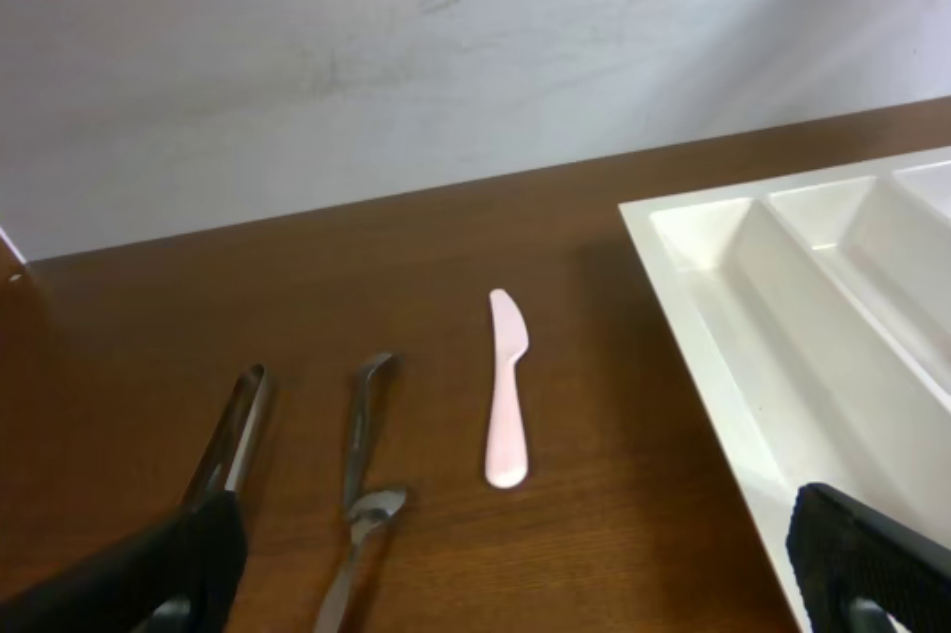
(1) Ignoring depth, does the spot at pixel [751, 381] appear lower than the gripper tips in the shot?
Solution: No.
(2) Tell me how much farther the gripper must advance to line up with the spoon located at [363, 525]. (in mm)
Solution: About 139mm, forward only.
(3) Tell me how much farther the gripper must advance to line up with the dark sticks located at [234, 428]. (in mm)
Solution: About 215mm, forward only.
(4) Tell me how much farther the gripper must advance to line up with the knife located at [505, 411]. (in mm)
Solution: About 203mm, forward only.
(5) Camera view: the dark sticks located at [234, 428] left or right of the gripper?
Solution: My answer: left.
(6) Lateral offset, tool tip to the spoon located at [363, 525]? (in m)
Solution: From here, 0.078m to the left.
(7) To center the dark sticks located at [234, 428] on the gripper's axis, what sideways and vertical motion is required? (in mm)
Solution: Shift 176mm to the left and 147mm down.
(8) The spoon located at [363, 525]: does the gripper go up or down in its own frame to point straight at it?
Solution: It's down.
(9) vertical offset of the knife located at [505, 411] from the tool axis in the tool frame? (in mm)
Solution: You'd move 124mm down.
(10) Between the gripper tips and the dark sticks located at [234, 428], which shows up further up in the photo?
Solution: The dark sticks located at [234, 428] is further up in the photo.
